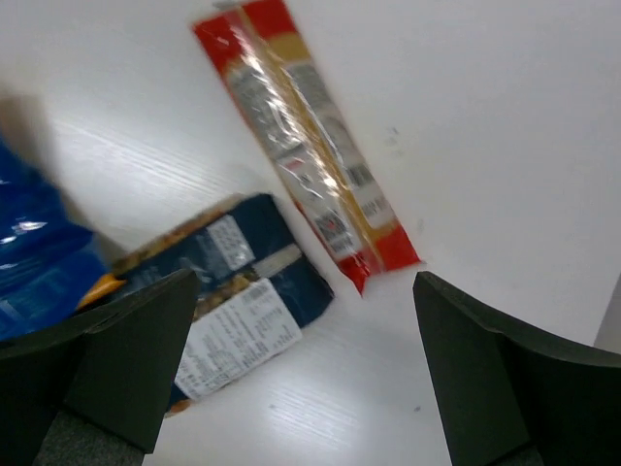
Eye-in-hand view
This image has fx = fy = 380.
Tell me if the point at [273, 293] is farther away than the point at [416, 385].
No.

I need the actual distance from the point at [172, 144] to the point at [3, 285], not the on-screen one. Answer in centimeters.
About 16.9 cm.

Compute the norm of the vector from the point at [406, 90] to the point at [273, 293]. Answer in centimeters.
About 24.0 cm.

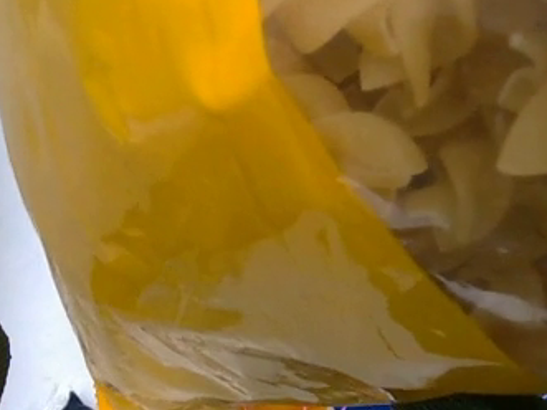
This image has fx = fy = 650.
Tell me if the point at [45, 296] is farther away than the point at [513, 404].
Yes.

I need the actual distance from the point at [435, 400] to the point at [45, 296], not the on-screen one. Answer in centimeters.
About 36.0 cm.

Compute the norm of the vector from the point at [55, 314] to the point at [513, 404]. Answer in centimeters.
About 36.7 cm.

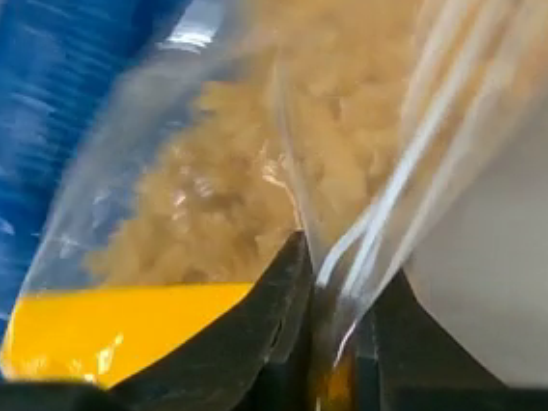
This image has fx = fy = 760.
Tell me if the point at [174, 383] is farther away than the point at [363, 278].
No.

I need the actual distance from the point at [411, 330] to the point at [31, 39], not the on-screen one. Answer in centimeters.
About 26.4 cm.

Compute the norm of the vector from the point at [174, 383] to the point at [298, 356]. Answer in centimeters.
About 1.7 cm.

